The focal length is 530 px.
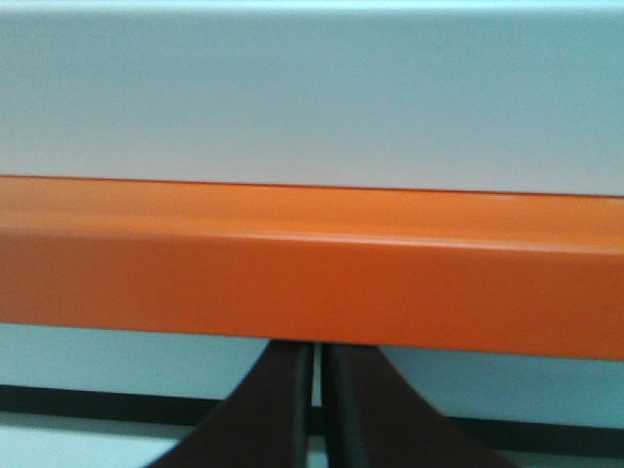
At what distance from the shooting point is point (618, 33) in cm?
9.6

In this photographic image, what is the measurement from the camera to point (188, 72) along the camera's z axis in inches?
4.41

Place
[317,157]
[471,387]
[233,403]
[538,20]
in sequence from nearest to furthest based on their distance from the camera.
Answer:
[233,403] < [538,20] < [317,157] < [471,387]

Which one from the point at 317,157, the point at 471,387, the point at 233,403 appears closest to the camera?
the point at 233,403

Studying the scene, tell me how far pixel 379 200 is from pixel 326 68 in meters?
0.031

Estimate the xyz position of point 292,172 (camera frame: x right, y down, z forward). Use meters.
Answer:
(-0.004, -0.014, 0.123)

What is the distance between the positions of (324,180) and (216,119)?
28 millimetres

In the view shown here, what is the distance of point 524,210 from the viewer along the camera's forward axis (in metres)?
0.115

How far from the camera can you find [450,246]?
0.100 m

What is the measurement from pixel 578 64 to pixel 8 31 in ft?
0.385

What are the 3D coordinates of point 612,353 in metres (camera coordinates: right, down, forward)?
(0.054, 0.021, 0.096)

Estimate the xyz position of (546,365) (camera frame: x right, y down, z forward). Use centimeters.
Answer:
(6.1, 3.4, 14.1)

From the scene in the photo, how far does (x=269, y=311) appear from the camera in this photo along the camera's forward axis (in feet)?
0.344

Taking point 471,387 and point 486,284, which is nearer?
point 486,284

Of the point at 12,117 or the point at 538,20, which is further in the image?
the point at 12,117

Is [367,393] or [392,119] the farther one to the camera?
[392,119]

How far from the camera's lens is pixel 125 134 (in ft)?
0.395

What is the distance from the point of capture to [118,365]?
6.32 inches

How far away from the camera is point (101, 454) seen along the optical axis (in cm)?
16.1

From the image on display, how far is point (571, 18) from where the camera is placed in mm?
96

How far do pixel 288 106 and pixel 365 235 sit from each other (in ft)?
0.107
